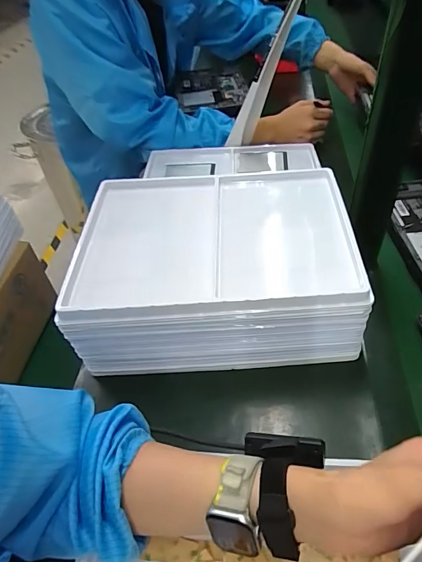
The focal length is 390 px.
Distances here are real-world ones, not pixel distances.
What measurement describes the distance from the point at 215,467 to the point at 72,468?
0.11 meters

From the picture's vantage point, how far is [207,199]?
576 mm

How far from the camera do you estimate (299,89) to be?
1.15 metres

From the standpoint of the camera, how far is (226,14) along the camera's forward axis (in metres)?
0.99

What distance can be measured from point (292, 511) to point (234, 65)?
1.04 meters

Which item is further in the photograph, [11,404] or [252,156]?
[252,156]

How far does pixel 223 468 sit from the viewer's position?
29.0 centimetres

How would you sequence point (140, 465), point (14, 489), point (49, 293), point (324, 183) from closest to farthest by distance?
point (14, 489), point (140, 465), point (324, 183), point (49, 293)

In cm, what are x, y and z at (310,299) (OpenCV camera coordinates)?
(10.1, 1.9, 38.6)

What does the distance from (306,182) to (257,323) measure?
0.794ft

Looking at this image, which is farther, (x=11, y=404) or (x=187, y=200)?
(x=187, y=200)

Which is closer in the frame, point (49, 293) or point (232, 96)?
point (49, 293)

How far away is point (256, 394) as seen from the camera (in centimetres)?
53.0

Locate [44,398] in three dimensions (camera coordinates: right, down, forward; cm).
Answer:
(-14.0, 10.2, 35.2)

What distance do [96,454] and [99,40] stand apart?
2.253ft

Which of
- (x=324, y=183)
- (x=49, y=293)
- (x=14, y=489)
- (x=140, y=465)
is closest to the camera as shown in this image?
(x=14, y=489)

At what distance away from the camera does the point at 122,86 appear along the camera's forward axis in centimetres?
75.6

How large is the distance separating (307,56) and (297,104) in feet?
0.63

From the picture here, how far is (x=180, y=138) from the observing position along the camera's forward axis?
810 mm

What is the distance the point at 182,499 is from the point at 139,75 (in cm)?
72.8

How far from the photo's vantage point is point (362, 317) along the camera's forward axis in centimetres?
39.8

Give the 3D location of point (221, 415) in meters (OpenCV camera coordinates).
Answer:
(0.017, 0.188, 0.537)

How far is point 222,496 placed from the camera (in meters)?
0.28
